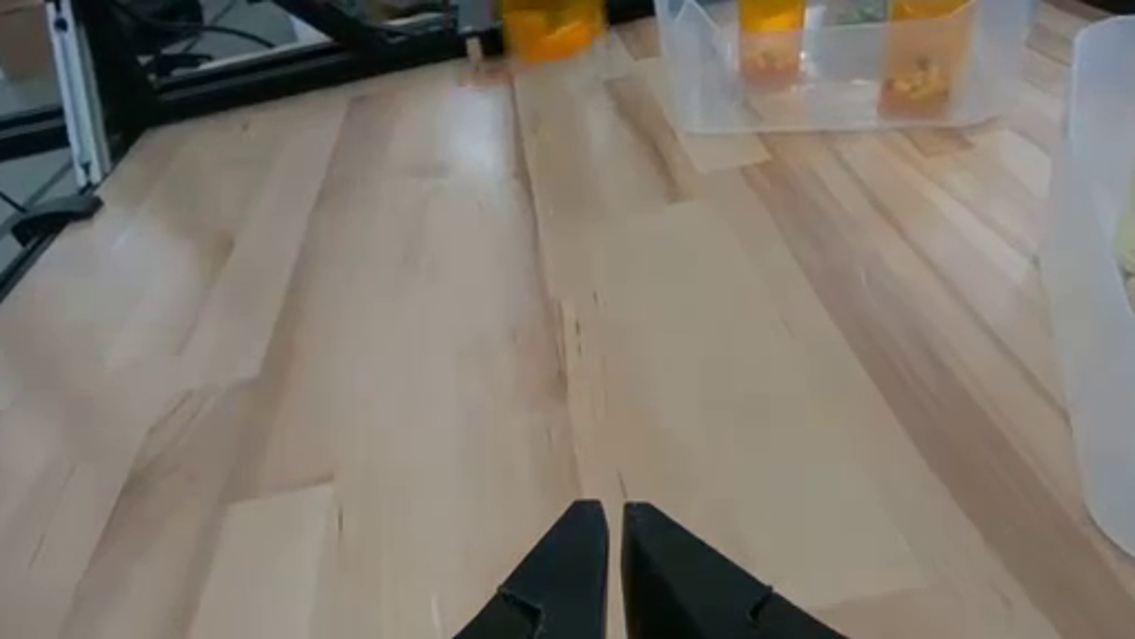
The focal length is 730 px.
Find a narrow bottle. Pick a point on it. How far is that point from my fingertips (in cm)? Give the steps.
Where the fingertips would meet: pixel (626, 529), depth: about 10.9 cm
Narrow bottle: pixel (775, 63), depth: about 39.8 cm
Ahead = object depth - fingertip depth = 39.8 - 10.9 = 28.9 cm
Right of the fingertips: about 11.1 cm
Down from the fingertips: about -20.8 cm
Total distance = sqrt(ahead^2 + right^2 + down^2) = sqrt(28.9^2 + 11.1^2 + (-20.8)^2) = 37.3 cm
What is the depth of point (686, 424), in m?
0.27
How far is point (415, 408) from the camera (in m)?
0.30
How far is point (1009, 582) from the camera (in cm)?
20.2
